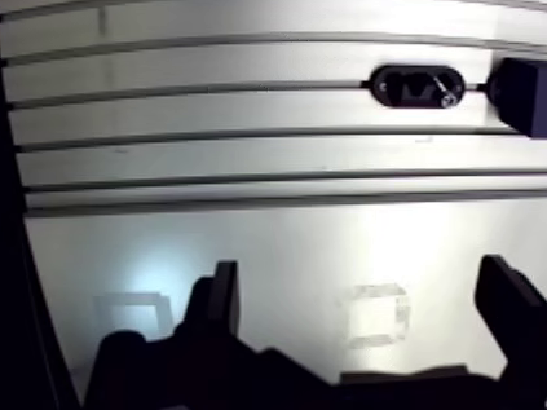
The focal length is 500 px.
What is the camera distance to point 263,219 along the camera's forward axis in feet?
1.776

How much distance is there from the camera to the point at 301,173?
54.0cm

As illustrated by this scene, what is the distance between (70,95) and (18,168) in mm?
111

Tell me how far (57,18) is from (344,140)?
33.2 cm

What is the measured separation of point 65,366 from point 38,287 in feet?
0.423

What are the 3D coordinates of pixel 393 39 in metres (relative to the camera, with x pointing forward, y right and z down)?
(0.489, 0.126, -0.173)

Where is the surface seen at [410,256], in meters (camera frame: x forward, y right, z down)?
(0.576, 0.163, 0.061)

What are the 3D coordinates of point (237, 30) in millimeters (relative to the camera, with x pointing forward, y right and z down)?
(473, -36, -174)

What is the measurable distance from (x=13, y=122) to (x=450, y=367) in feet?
2.158

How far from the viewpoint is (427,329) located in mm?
624

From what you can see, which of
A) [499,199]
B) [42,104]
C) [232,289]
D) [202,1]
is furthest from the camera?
[499,199]

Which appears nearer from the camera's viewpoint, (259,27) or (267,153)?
(259,27)

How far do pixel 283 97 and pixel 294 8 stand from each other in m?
0.093

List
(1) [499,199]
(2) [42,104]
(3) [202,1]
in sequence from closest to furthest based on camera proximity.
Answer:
(3) [202,1]
(2) [42,104]
(1) [499,199]

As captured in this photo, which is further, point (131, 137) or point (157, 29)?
point (131, 137)

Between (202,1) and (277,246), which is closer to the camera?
(202,1)

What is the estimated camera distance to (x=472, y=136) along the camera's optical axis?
1.735ft

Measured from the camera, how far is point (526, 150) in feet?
1.768

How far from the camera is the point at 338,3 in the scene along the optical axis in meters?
0.466

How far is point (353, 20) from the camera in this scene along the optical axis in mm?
473

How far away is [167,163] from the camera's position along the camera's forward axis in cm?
52.5

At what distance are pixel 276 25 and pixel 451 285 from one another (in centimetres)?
38.0

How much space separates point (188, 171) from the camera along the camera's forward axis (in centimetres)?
52.9
